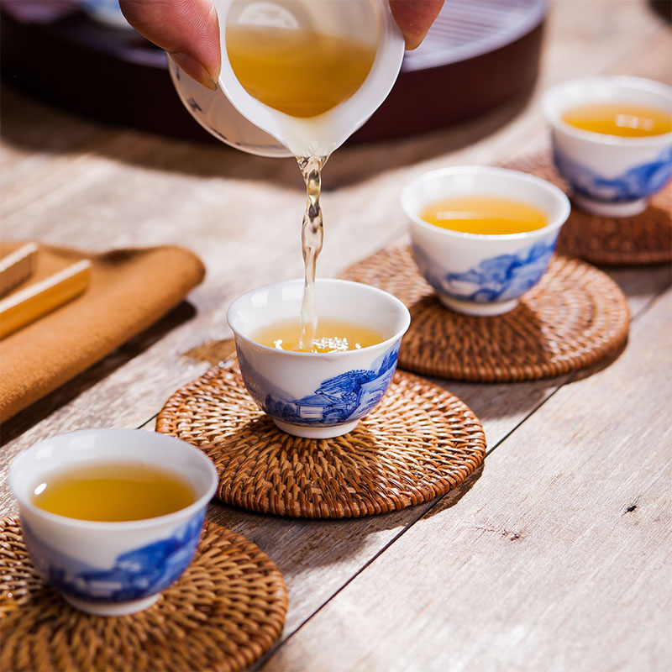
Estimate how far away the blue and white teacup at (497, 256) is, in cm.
69.0
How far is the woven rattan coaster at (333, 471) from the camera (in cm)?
62.1
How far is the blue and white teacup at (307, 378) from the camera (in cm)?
61.1
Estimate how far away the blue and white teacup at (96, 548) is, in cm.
53.4
